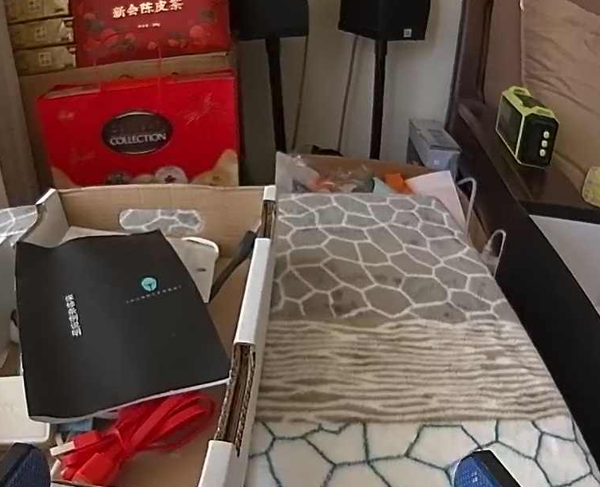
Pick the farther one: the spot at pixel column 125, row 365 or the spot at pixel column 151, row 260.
I think the spot at pixel column 151, row 260.

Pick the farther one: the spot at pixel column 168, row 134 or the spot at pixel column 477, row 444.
I think the spot at pixel column 168, row 134.

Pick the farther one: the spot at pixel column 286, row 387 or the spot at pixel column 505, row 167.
I think the spot at pixel column 505, row 167.

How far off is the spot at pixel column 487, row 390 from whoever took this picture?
Roughly 10.8 inches from the viewpoint.

